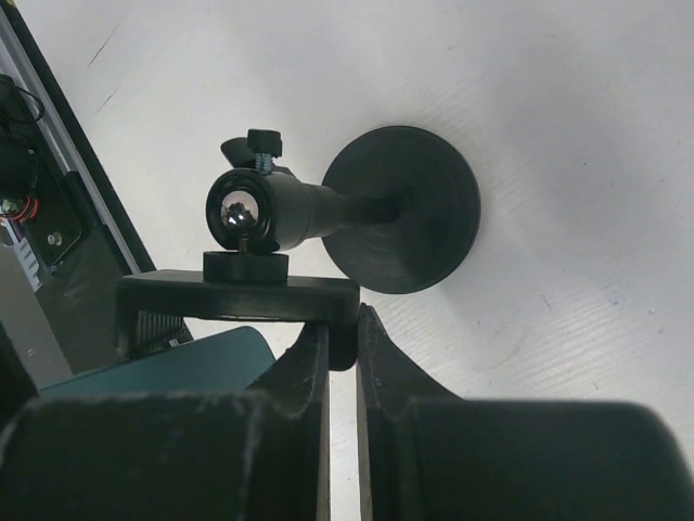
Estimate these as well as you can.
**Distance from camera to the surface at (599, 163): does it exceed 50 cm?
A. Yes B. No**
B

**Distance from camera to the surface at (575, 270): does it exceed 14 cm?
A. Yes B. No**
A

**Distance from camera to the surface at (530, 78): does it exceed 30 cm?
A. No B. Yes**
A

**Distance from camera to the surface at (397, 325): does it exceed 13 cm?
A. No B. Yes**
B

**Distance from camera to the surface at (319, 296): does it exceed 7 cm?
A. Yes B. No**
A

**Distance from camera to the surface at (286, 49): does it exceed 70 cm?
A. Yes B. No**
B

